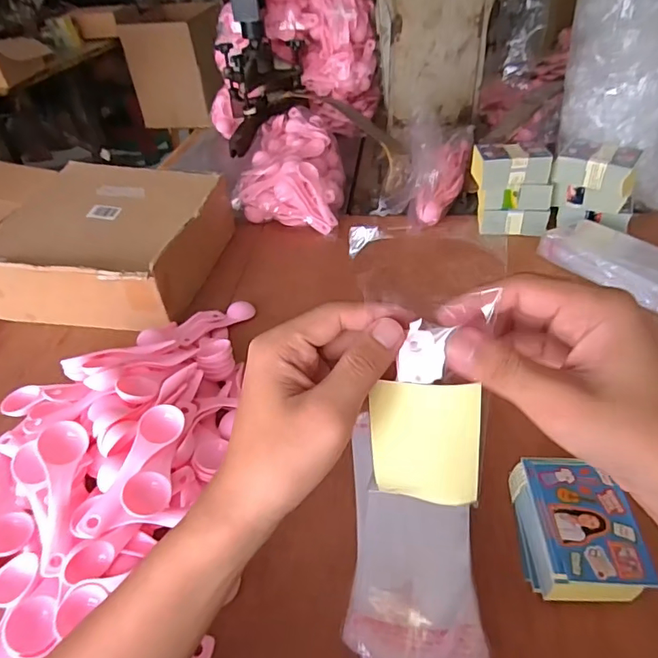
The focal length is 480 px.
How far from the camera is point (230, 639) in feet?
1.132

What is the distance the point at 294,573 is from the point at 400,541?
0.085m

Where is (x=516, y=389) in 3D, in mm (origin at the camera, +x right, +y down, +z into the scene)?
(82, 27, 213)

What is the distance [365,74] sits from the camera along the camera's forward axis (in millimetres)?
1076

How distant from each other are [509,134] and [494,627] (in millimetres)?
728

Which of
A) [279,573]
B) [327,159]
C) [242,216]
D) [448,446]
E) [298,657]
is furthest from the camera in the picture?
[327,159]

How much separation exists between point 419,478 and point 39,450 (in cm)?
29.1

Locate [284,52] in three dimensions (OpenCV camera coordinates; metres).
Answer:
(-0.105, -0.650, 1.138)

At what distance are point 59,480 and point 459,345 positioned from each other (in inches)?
12.67

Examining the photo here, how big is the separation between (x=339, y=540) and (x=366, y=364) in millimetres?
221

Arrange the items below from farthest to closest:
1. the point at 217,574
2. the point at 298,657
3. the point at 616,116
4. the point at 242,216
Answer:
the point at 242,216
the point at 616,116
the point at 298,657
the point at 217,574

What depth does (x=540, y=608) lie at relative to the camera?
34.4 cm

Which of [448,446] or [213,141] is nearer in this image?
[448,446]

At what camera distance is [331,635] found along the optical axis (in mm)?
344

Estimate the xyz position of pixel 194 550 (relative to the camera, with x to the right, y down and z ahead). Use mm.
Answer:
(-62, 102, 222)

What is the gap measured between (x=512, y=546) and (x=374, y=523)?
11.0 centimetres

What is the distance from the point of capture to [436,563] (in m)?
0.353

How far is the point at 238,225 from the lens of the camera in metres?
0.799

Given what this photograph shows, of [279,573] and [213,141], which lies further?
[213,141]

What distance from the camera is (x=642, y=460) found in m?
0.198

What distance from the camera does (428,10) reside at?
0.867 metres

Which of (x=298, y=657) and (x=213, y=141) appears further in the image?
(x=213, y=141)

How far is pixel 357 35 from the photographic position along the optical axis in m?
1.036
